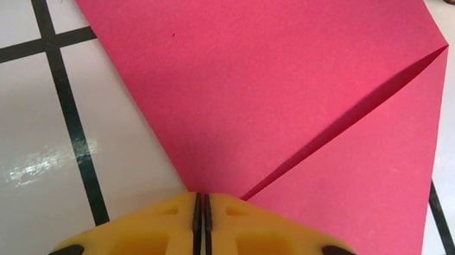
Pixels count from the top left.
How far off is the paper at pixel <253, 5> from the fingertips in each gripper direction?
Right: 1.5 centimetres, up: 4.7 centimetres, forward: 3.7 centimetres.
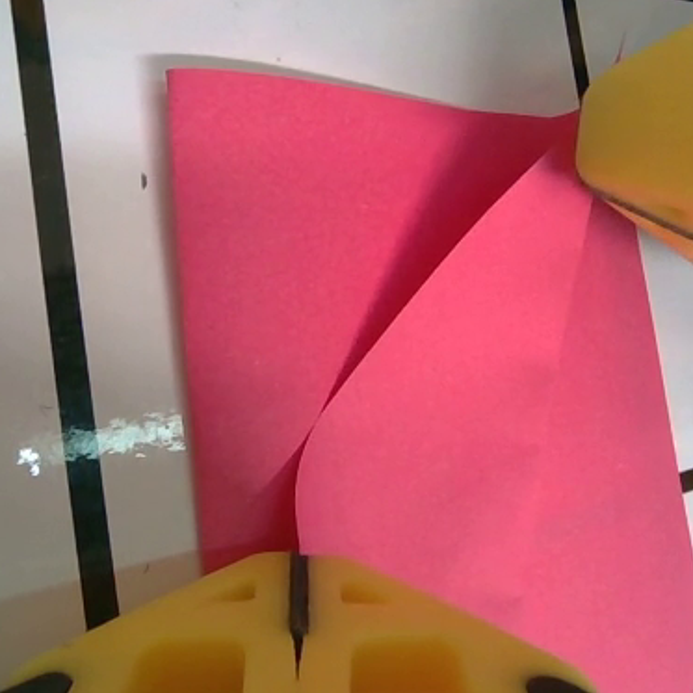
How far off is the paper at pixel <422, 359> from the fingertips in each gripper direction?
Right: 1.9 centimetres, up: 1.9 centimetres, forward: 2.8 centimetres.
